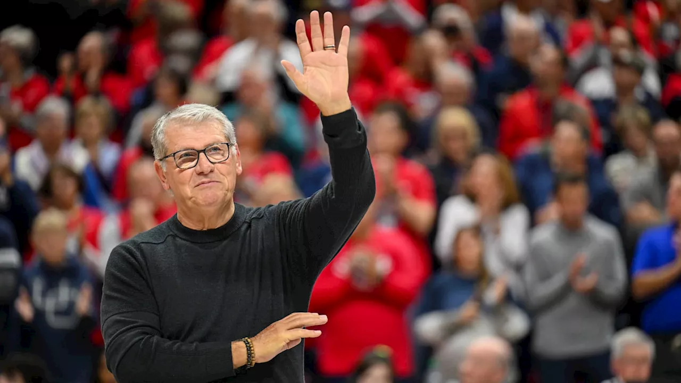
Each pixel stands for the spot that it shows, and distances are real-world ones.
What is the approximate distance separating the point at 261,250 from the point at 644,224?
821cm

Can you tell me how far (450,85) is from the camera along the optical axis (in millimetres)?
14523

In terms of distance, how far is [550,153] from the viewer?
13.5 metres

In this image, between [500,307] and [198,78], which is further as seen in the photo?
[198,78]

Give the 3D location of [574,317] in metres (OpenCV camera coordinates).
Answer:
(1.39, 0.75, 11.82)

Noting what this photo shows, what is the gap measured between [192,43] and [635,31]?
12.1 feet

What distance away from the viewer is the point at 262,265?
16.5 feet

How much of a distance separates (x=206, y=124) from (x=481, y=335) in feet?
21.1

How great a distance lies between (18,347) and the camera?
479 inches

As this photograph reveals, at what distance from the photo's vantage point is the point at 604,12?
1655cm

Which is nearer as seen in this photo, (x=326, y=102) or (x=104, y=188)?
(x=326, y=102)

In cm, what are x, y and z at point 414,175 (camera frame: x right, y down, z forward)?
(49, -10, 1318)

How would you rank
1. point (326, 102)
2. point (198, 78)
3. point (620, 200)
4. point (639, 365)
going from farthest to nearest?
point (198, 78), point (620, 200), point (639, 365), point (326, 102)

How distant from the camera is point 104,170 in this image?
50.5 ft

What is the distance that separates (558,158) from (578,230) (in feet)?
3.98

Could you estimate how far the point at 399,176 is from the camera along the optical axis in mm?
13148

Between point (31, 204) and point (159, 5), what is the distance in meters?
4.24

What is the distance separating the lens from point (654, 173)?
44.4 ft

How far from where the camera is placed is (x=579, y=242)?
1213 centimetres

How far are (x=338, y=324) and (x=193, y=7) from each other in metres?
7.64

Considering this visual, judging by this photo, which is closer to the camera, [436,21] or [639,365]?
[639,365]

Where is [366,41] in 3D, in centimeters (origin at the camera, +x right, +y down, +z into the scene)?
(21, -123, 1639)

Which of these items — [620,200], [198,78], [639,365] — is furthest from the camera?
[198,78]
